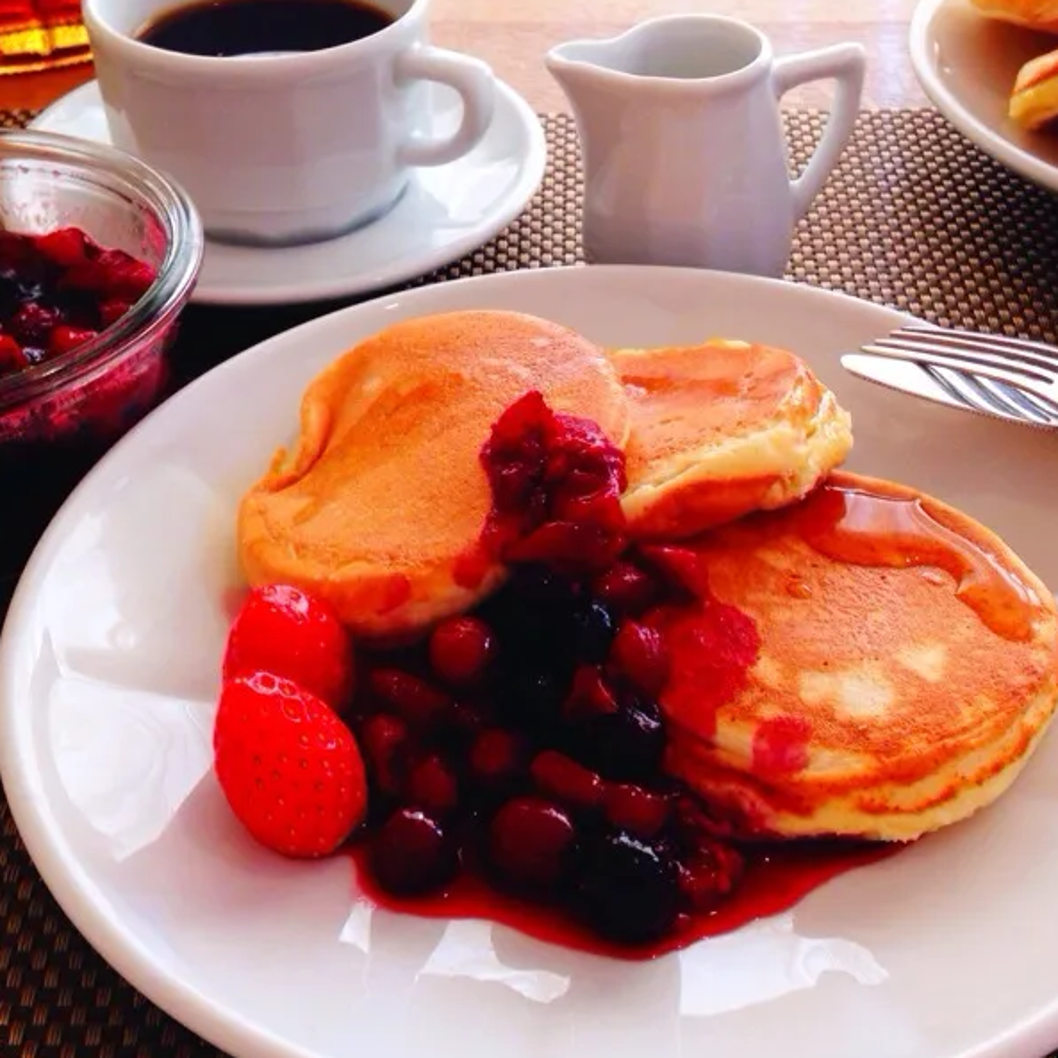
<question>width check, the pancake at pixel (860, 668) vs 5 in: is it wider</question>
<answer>No</answer>
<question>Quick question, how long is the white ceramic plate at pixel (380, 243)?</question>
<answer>Around 5.4 in</answer>
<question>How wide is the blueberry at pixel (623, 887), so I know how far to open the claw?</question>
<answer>Around 0.7 in</answer>
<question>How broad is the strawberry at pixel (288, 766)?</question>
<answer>Around 1.0 in</answer>
